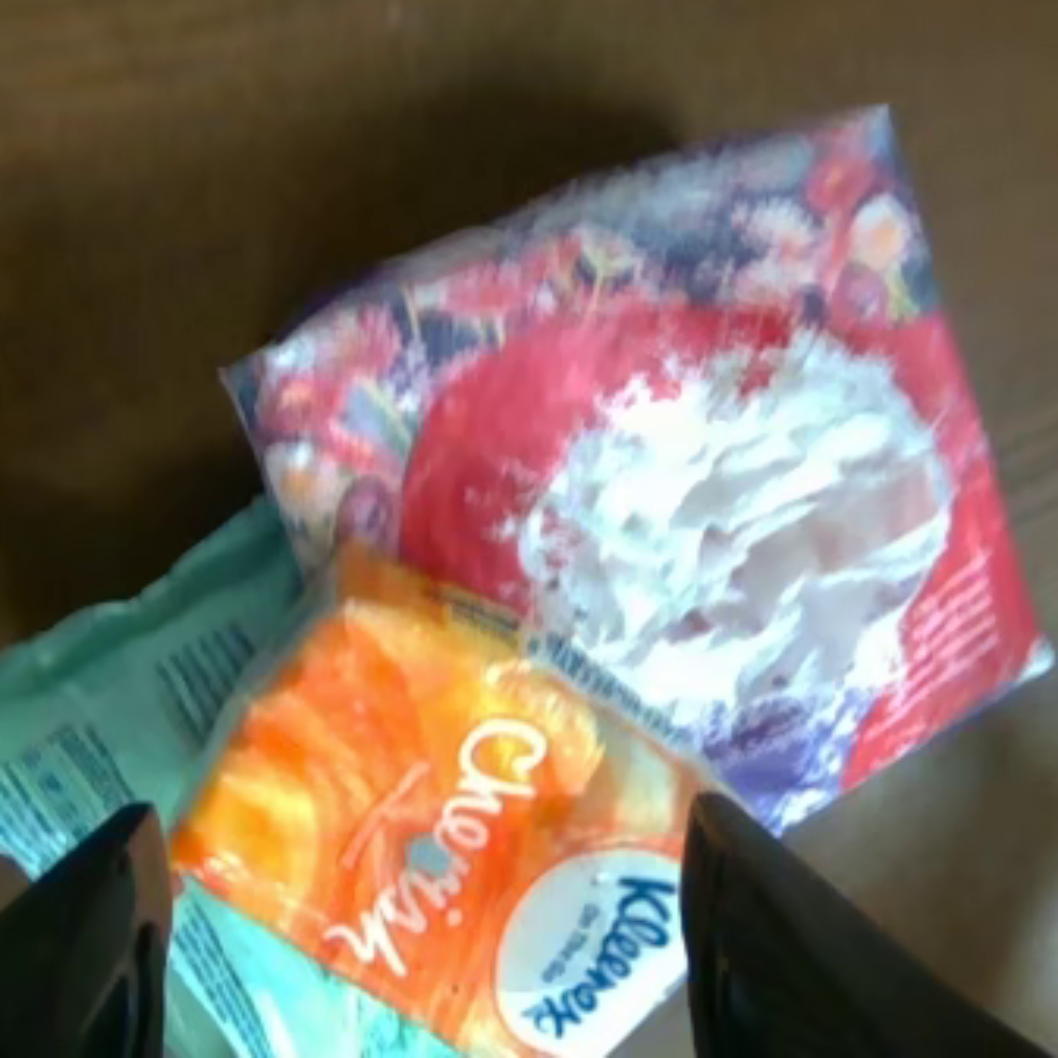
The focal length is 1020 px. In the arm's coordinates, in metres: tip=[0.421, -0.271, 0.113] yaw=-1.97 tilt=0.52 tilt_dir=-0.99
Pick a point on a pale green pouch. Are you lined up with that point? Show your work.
Pale green pouch: at (58, 733)
Going straight down, the gripper lands at: (320, 729)
Error right in the picture ≈ -0.036 m
Error up in the picture ≈ -0.008 m
Picture right, in the arm's axes = (cos(yaw), sin(yaw)) = (cos(-1.97), sin(-1.97)) = (-0.389, -0.921)
Picture up, in the arm's axes = (-sin(yaw), cos(yaw)) = (0.921, -0.389)
Move = error right × picture right + error up × picture up = -0.036 × (-0.389, -0.921) + (-0.008) × (0.921, -0.389) = (0.007, 0.036) m
Goal = tip + move = (0.421, -0.271) + (0.007, 0.036) = (0.428, -0.235) m
Distance to move = √(0.007² + 0.036²) = 0.037 m
Lined up (within 0.02 m)? 0.037 ≥ 0.02, so no
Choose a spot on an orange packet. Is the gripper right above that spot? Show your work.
Orange packet: at (434, 824)
Going straight down, the gripper lands at: (320, 729)
Error right in the picture ≈ 0.016 m
Error up in the picture ≈ -0.014 m
Picture right, in the arm's axes = (cos(yaw), sin(yaw)) = (cos(-1.97), sin(-1.97)) = (-0.389, -0.921)
Picture up, in the arm's axes = (-sin(yaw), cos(yaw)) = (0.921, -0.389)
Move = error right × picture right + error up × picture up = 0.016 × (-0.389, -0.921) + (-0.014) × (0.921, -0.389) = (-0.019, -0.009) m
Goal = tip + move = (0.421, -0.271) + (-0.019, -0.009) = (0.402, -0.280) m
Distance to move = √((-0.019)² + (-0.009)²) = 0.021 m
Lined up (within 0.02 m)? 0.021 ≥ 0.02, so no
